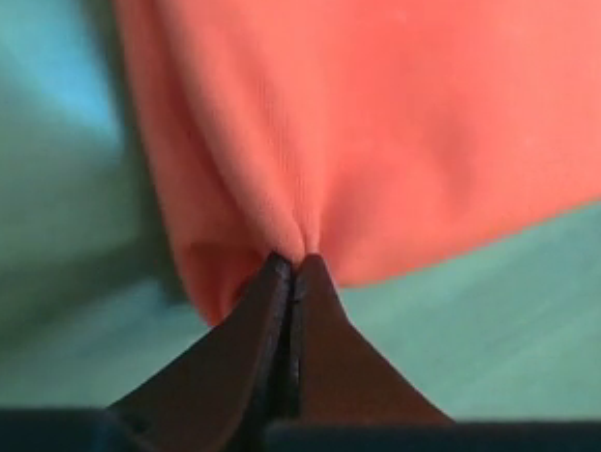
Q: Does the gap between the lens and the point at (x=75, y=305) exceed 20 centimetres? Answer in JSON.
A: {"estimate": false}
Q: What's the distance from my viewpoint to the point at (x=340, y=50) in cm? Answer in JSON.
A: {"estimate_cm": 16.1}
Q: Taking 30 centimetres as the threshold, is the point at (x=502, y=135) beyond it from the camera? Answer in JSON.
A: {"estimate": false}
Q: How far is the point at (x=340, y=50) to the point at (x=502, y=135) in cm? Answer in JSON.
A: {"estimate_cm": 5.1}
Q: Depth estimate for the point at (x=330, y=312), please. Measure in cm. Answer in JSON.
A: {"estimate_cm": 11.3}
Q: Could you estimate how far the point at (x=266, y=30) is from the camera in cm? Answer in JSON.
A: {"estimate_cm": 14.6}
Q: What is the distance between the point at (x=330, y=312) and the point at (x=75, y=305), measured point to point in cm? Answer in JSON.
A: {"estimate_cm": 6.2}
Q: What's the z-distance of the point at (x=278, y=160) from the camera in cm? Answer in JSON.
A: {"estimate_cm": 15.3}
